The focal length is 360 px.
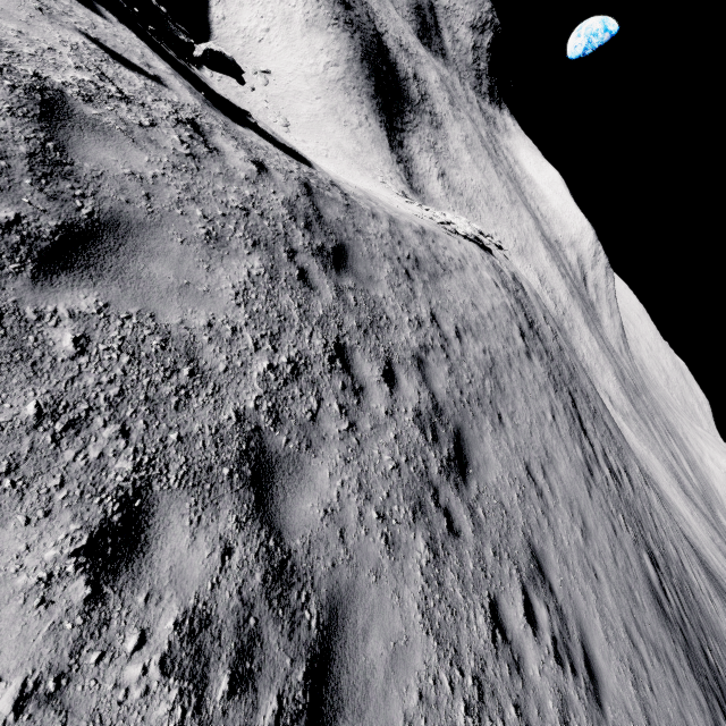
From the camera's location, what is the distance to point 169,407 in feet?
9.83

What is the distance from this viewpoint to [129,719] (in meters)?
2.01

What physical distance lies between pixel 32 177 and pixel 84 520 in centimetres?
288

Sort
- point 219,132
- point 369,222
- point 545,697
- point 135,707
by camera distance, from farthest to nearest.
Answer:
point 369,222 > point 219,132 > point 545,697 > point 135,707

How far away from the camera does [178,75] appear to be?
6957 mm

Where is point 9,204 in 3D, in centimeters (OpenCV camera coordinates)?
(-276, -124, 284)

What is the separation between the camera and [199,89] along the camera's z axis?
7633 millimetres

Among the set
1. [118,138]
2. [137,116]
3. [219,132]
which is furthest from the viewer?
[219,132]

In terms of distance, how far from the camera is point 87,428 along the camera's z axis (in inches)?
99.0

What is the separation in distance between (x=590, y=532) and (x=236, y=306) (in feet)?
34.3

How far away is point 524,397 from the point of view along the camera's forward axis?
1105 centimetres

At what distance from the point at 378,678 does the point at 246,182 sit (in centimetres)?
626

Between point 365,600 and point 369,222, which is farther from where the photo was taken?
point 369,222

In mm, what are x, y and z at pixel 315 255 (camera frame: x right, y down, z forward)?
(-770, -1753, 5938)

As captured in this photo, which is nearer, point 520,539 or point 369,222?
point 520,539

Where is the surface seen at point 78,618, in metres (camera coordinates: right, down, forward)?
(-1.61, 1.45, 2.05)

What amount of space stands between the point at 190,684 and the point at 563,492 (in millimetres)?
9616

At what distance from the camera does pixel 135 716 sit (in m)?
2.03

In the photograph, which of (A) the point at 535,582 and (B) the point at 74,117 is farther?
(A) the point at 535,582

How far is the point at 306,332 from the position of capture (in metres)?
4.79

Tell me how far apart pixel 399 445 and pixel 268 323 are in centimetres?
245

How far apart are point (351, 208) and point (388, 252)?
132 centimetres

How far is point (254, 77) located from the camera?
52062 millimetres
